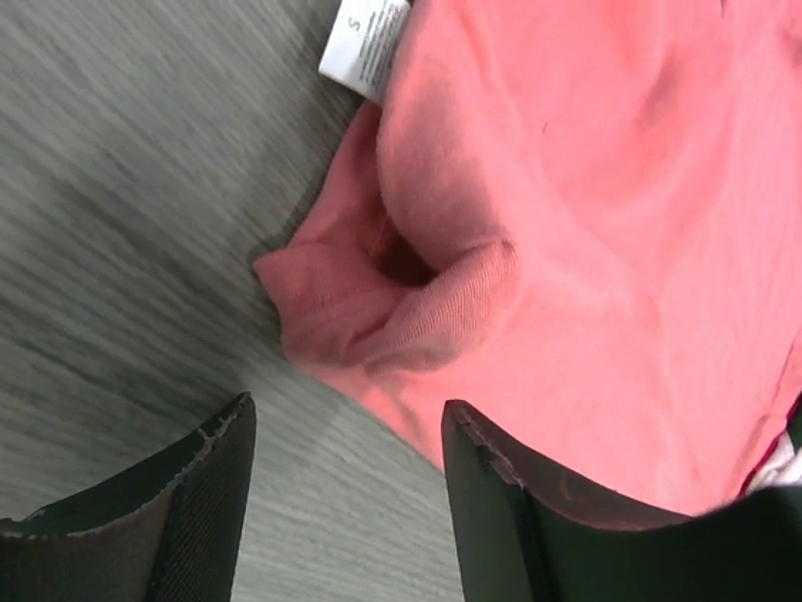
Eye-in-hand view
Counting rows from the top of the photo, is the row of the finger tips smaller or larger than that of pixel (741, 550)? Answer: The row number is smaller for the finger tips.
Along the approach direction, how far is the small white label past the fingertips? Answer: The small white label is 7.2cm ahead.
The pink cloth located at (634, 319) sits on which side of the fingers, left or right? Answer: The answer is right.
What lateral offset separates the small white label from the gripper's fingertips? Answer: Roughly 0.5cm right.
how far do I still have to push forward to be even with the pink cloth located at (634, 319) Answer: The pink cloth located at (634, 319): 10.9cm.
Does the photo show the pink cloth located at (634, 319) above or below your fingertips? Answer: The pink cloth located at (634, 319) appears above the fingertips in the photo.
